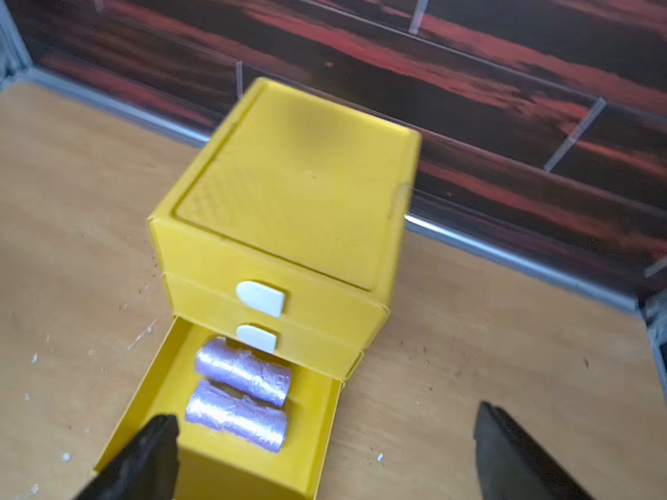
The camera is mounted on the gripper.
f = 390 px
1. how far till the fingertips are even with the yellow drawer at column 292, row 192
236 mm
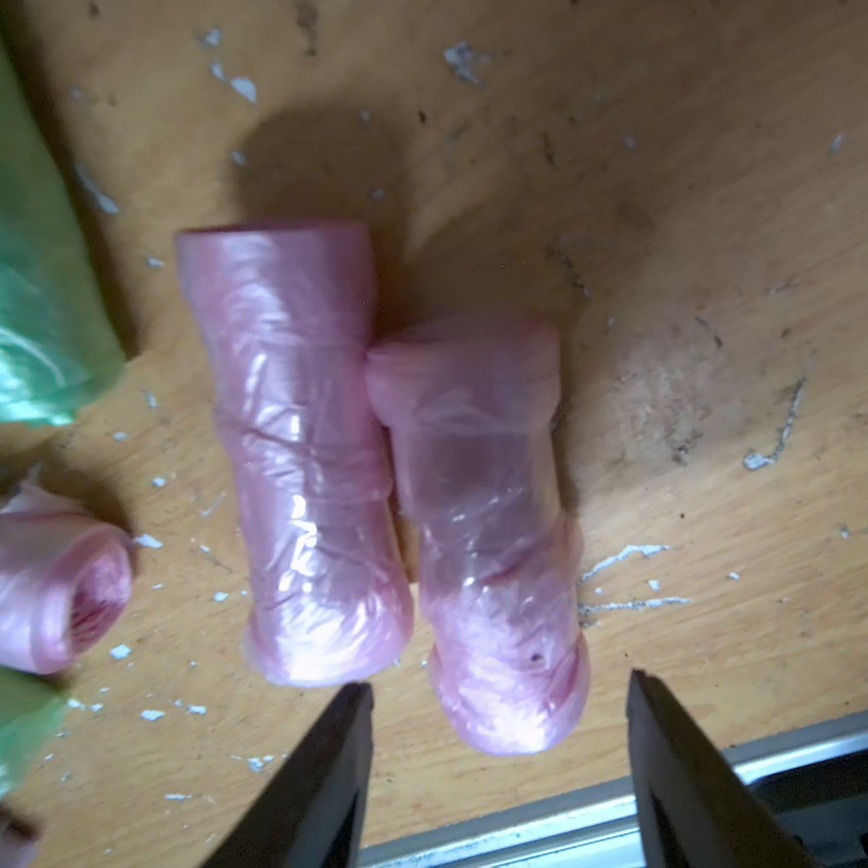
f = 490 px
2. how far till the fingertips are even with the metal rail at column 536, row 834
41 mm
